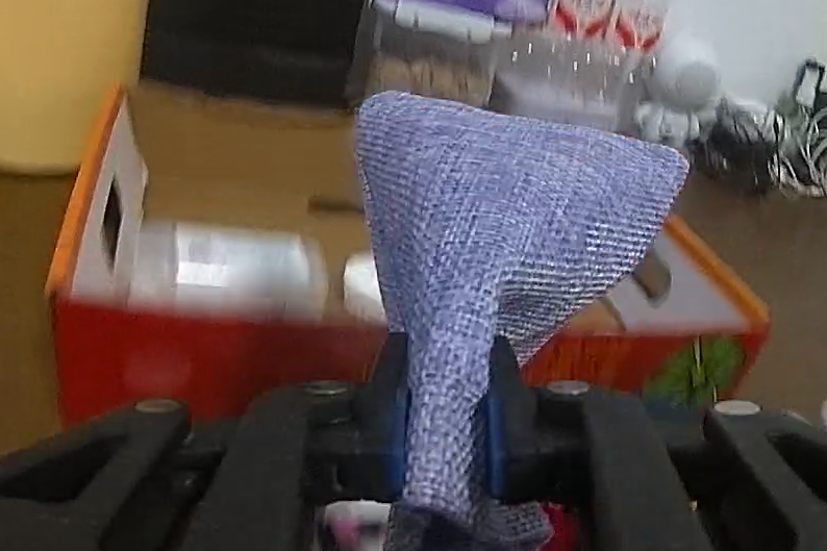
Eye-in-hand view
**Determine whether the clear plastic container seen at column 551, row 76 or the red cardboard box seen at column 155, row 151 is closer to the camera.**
red cardboard box

